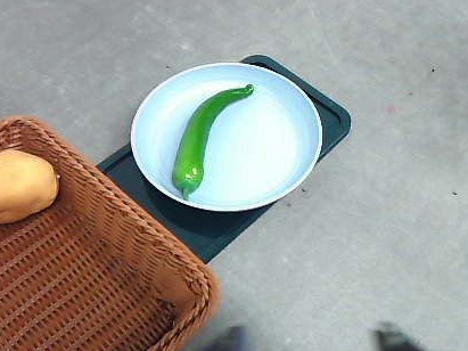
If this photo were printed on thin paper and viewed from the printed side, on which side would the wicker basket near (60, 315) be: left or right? left
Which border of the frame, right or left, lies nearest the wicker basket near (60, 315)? left
